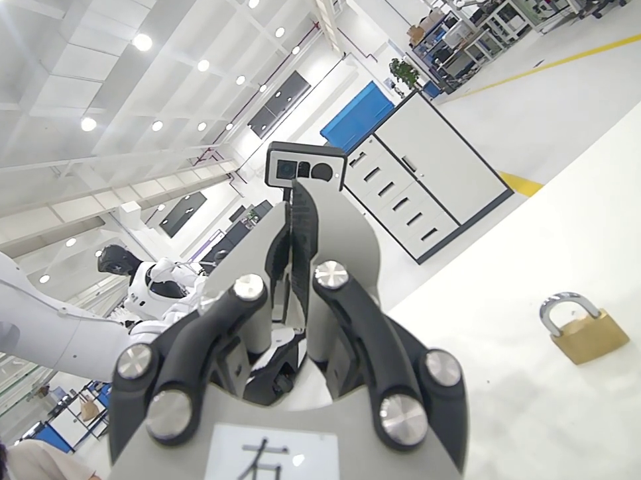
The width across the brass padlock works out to 1.6 inches.
